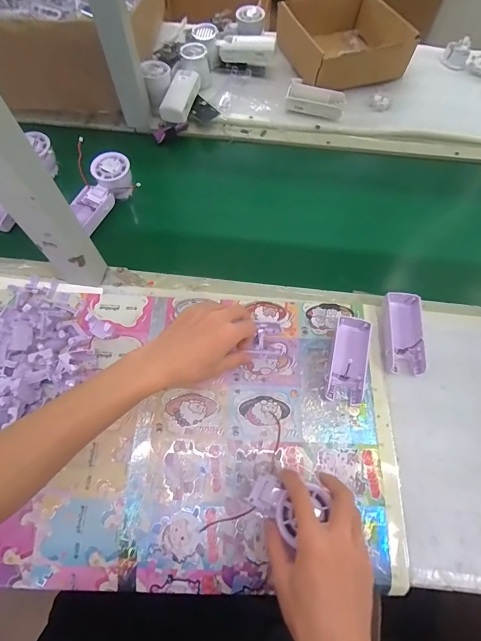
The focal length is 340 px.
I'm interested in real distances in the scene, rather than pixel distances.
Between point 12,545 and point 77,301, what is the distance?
0.288 metres

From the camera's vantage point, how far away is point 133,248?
0.589 metres

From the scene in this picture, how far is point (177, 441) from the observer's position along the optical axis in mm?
407

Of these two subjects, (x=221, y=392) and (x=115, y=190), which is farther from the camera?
(x=115, y=190)

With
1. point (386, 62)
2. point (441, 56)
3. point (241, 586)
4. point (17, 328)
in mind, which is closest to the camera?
point (241, 586)

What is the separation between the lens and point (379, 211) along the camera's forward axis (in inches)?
27.61

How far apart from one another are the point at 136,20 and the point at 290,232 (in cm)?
46.0

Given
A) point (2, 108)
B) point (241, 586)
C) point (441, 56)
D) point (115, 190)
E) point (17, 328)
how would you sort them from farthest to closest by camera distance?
point (441, 56)
point (115, 190)
point (17, 328)
point (241, 586)
point (2, 108)

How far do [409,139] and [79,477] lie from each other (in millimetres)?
757

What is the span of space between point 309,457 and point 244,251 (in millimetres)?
410

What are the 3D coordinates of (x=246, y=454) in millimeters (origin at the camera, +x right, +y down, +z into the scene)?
(7, 160, 404)

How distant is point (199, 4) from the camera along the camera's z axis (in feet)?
3.660

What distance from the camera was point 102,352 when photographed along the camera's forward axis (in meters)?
0.444

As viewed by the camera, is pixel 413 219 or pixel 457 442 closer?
pixel 457 442

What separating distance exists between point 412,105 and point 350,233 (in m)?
0.261

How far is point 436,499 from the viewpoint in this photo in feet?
1.306

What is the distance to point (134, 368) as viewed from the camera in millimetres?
331

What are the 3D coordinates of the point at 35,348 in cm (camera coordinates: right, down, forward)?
(-25.0, 3.5, 41.5)

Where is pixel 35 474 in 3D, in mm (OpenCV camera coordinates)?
(-173, 130, 285)

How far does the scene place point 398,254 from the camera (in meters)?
0.709

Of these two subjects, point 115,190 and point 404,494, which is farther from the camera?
point 115,190

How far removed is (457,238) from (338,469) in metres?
0.518

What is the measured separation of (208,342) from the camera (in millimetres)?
353
